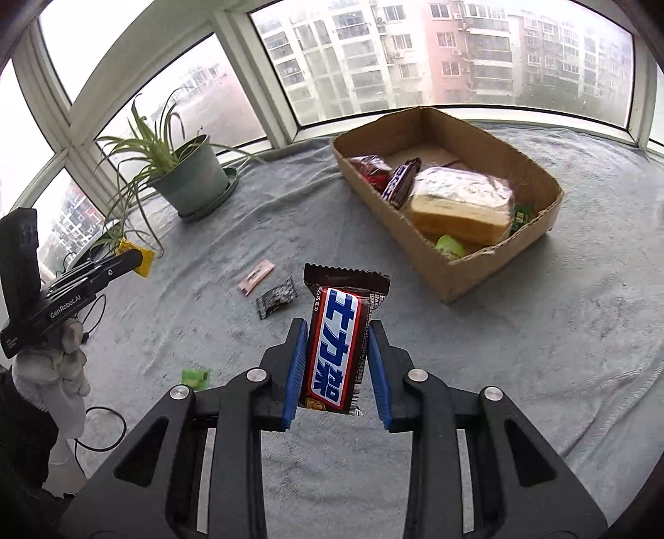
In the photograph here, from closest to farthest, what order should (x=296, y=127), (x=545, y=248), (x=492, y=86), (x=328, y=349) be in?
(x=328, y=349) < (x=545, y=248) < (x=492, y=86) < (x=296, y=127)

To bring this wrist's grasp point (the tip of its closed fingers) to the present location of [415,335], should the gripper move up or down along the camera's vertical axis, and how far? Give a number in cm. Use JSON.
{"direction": "down", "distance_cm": 2.4}

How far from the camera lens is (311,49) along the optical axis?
0.337m

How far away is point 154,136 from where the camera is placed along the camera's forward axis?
326mm

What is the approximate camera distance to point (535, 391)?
0.133 m

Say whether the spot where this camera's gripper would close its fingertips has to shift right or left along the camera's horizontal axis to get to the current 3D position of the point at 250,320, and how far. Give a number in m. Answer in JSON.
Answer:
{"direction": "left", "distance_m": 0.090}

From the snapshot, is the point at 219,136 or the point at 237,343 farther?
the point at 219,136

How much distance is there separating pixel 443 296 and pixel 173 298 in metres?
0.350

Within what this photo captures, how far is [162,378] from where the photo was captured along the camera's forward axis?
9.49 inches

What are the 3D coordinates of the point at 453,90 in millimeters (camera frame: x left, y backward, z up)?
(-219, -353, 314)

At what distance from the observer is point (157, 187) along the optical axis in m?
0.354

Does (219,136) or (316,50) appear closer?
(316,50)

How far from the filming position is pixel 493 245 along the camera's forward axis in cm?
20.3

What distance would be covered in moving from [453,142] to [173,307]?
1.501 ft

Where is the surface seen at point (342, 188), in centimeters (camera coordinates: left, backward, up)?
(-1.3, -34.3, 10.2)

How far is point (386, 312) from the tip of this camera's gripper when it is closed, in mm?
101

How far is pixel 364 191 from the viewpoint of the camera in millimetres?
274

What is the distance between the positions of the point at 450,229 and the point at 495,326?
3.89 inches

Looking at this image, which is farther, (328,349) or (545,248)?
(545,248)

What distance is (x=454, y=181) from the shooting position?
0.759 feet

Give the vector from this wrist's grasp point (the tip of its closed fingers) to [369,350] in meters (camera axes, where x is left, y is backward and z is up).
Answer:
(-0.014, 0.026, -0.001)

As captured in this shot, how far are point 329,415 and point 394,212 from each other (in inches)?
6.81

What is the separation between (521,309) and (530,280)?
3.3 centimetres

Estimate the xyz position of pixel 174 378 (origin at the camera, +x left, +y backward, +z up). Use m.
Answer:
(0.187, -0.237, -0.137)

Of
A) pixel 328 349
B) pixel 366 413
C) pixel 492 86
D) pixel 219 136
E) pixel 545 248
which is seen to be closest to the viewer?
pixel 328 349

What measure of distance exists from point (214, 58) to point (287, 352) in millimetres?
550

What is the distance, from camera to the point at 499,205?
0.197 m
